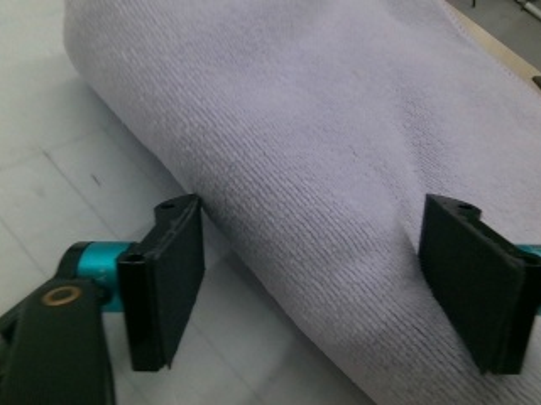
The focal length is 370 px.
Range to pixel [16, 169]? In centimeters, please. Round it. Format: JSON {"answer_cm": 10}
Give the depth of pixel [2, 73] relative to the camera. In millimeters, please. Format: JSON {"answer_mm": 120}
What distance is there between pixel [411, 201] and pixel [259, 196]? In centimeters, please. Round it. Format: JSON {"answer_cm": 5}
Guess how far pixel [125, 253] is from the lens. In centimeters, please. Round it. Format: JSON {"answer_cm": 6}
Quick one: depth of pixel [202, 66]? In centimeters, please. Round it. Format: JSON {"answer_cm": 9}
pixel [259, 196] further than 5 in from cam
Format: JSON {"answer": false}
